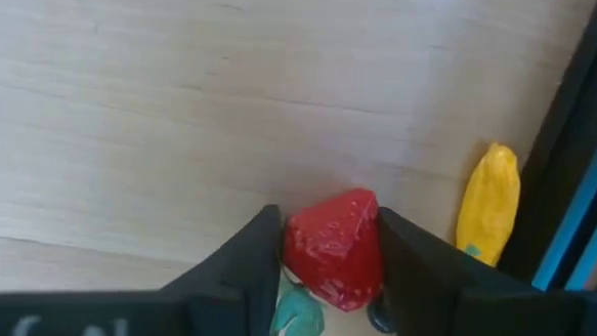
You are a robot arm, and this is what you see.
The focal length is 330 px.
the red strawberry near (334, 246) depth estimate: 9.0 cm.
d(the red strawberry near (334, 246), the point at (500, 25)): 8.6 cm.
measured depth of the point at (47, 224): 11.1 cm.
